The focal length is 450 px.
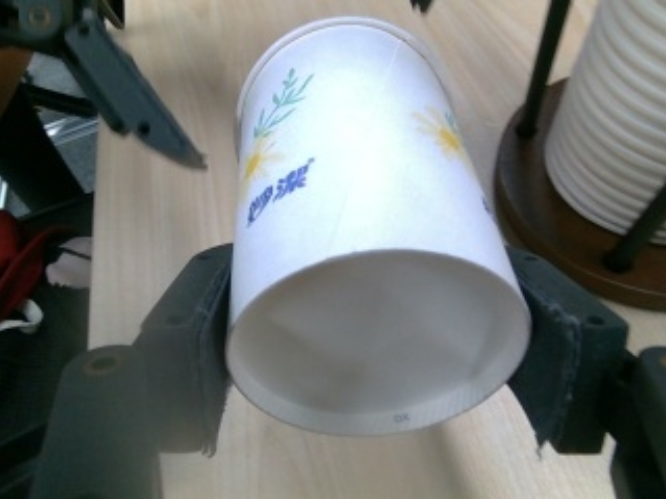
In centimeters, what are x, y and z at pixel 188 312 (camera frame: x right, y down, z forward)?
(-2.0, 0.9, 6.2)

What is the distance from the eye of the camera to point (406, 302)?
0.064m

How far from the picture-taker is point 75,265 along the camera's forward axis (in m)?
0.289

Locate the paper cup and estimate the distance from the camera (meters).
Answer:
(371, 208), 0.061 meters

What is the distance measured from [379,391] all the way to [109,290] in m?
0.155

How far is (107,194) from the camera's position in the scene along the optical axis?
22.1 centimetres

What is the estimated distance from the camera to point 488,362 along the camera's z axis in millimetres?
74

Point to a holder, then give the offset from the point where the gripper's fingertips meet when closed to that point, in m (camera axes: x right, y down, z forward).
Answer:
(612, 250), offset (0.085, -0.006, 0.037)

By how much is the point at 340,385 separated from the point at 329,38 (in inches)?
2.75

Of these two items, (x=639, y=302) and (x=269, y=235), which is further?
(x=639, y=302)

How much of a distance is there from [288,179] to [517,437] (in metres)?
0.121

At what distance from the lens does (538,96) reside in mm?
170

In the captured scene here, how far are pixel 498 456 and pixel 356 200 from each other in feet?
0.386

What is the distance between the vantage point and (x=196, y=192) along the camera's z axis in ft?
0.693

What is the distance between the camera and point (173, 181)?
0.217m

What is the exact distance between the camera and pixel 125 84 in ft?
0.342

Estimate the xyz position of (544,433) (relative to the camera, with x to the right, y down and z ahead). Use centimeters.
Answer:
(3.4, 3.0, 7.4)

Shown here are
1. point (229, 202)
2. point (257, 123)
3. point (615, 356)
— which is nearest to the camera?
point (615, 356)

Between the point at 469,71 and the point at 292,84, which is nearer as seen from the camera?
the point at 292,84
